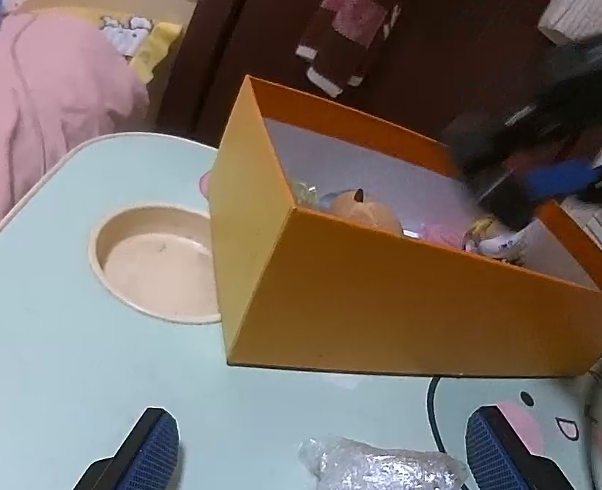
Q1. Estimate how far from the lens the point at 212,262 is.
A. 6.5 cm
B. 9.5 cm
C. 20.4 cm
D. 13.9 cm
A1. C.

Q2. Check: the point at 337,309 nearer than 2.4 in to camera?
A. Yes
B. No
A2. B.

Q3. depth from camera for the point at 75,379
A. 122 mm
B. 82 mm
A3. A.

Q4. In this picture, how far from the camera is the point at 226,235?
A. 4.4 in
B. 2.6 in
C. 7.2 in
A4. C.

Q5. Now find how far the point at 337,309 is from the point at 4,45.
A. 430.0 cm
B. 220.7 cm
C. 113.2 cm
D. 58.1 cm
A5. D.

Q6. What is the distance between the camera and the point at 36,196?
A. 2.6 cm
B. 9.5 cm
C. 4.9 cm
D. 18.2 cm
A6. D.

